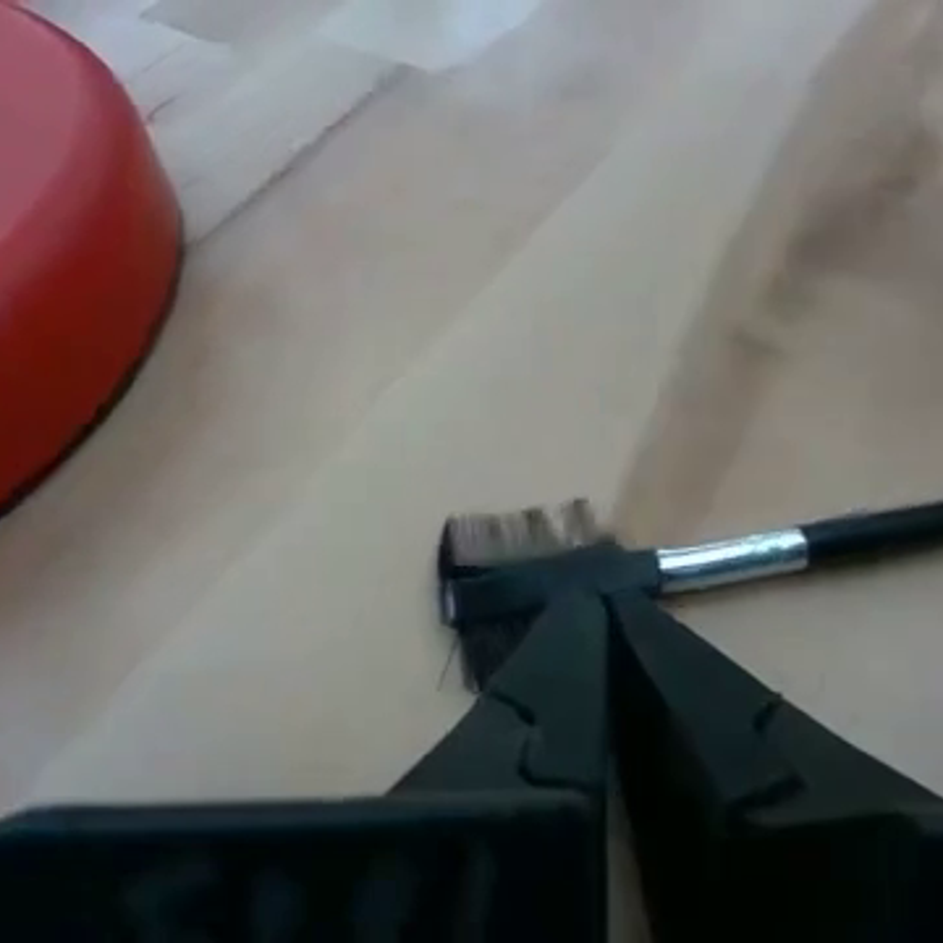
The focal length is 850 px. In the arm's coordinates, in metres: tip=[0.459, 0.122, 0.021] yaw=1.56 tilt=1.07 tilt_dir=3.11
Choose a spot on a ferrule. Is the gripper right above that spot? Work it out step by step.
Ferrule: pixel (734, 559)
Where the gripper would land: (615, 642)
Offset right in the picture ≈ 0.017 m
Offset up in the picture ≈ 0.010 m
Picture right, in the arm's axes = (cos(yaw), sin(yaw)) = (cos(1.56), sin(1.56)) = (0.011, 1.000)
Picture up, in the arm's axes = (-sin(yaw), cos(yaw)) = (-1.000, 0.011)
Move = offset right * picture right + offset up * picture up = 0.017 * (0.011, 1.000) + 0.010 * (-1.000, 0.011) = (-0.010, 0.017) m
Goal = tip + move = (0.459, 0.122) + (-0.010, 0.017) = (0.449, 0.139) m
Length of the move = sqrt((-0.010)^2 + 0.017^2) = 0.01972 m
Lined up (within 0.02 m)? 0.01972 < 0.02, so yes
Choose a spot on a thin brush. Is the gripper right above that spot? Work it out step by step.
Thin brush: pixel (925, 519)
Where the gripper would land: (615, 642)
Offset right in the picture ≈ 0.045 m
Offset up in the picture ≈ 0.016 m
Picture right, in the arm's axes = (cos(yaw), sin(yaw)) = (cos(1.56), sin(1.56)) = (0.011, 1.000)
Picture up, in the arm's axes = (-sin(yaw), cos(yaw)) = (-1.000, 0.011)
Move = offset right * picture right + offset up * picture up = 0.045 * (0.011, 1.000) + 0.016 * (-1.000, 0.011) = (-0.016, 0.045) m
Goal = tip + move = (0.459, 0.122) + (-0.016, 0.045) = (0.443, 0.167) m
Length of the move = sqrt((-0.016)^2 + 0.045^2) = 0.048 m
Lined up (within 0.02 m)? 0.048 >= 0.02, so no
